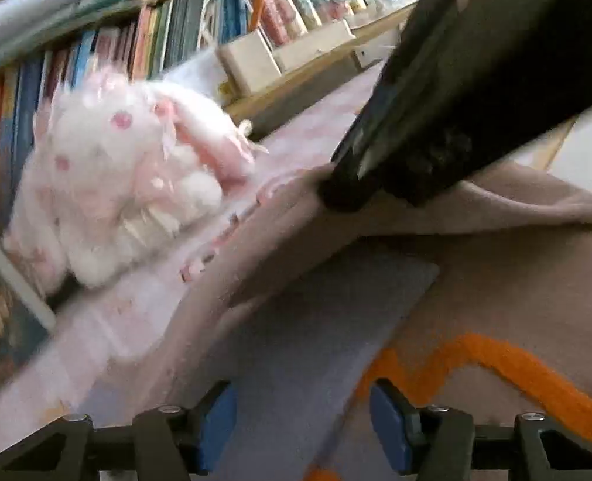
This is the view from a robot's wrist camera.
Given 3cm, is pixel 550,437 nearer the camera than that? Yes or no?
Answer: No
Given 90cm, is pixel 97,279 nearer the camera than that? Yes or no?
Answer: Yes
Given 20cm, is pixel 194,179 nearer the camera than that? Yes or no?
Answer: No
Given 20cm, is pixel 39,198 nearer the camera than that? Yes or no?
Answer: No
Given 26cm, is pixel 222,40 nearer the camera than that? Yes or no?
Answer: No
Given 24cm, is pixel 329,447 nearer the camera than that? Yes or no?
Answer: Yes
